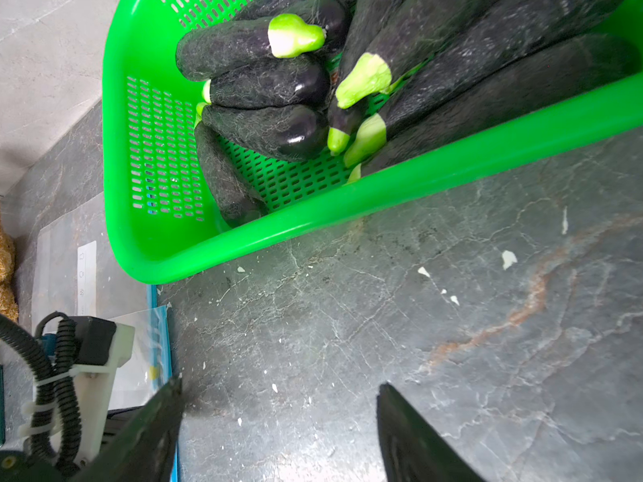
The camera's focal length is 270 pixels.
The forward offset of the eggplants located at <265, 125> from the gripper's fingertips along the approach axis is 17.0 cm.
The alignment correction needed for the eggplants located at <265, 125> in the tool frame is 1.5 cm left and 6.9 cm up.
